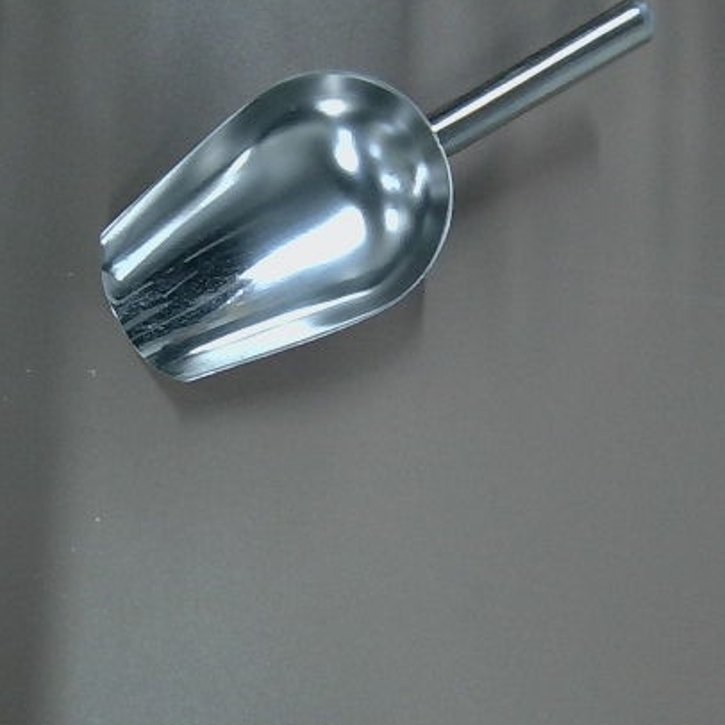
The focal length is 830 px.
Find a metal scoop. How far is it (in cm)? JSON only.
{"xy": [284, 222], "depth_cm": 33.0}
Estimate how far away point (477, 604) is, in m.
0.37
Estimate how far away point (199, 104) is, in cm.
35.7
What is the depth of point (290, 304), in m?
0.34
